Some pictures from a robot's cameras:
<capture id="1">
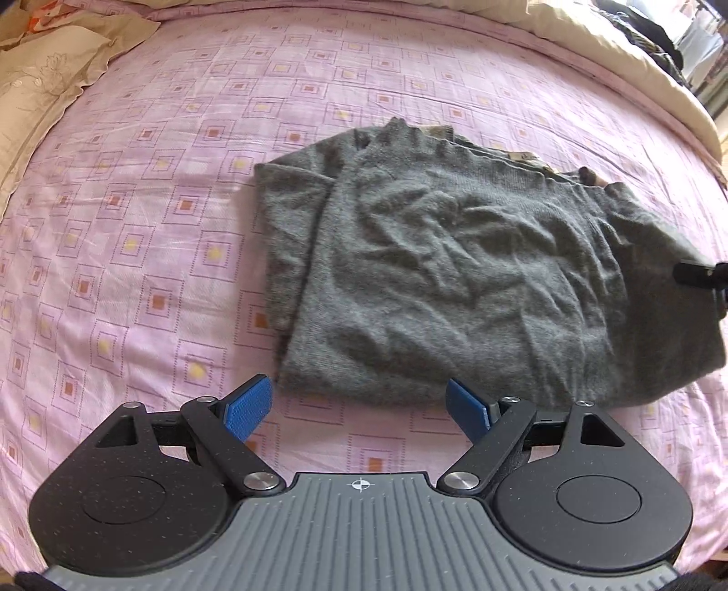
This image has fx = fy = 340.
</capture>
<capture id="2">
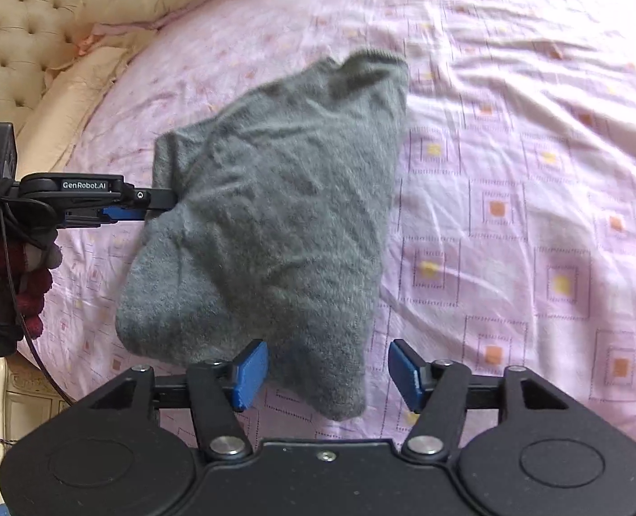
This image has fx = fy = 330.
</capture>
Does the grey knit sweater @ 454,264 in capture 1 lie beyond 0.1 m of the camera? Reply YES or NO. YES
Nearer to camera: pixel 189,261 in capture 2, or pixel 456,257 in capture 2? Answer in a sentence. Pixel 456,257 in capture 2 is closest.
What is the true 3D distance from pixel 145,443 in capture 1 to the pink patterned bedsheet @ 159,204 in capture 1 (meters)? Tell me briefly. Close to 0.241 m.
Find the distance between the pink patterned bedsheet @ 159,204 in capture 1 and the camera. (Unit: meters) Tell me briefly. Maybe 0.240 m.
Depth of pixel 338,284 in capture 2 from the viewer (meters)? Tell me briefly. Approximately 0.163 m.
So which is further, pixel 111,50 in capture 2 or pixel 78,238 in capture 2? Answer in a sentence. It's pixel 111,50 in capture 2.
